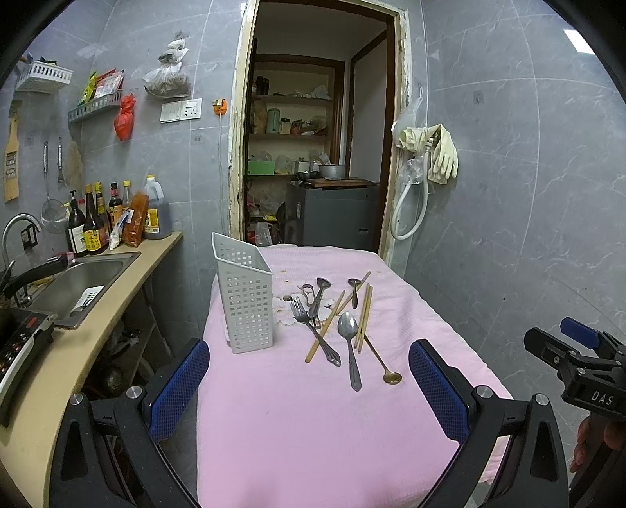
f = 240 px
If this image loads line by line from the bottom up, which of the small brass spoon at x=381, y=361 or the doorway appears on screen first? the small brass spoon
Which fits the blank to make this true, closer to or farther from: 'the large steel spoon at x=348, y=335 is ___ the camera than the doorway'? closer to
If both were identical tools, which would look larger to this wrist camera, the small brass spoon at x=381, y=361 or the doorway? the small brass spoon
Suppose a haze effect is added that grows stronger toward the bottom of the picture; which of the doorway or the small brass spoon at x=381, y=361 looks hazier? the small brass spoon
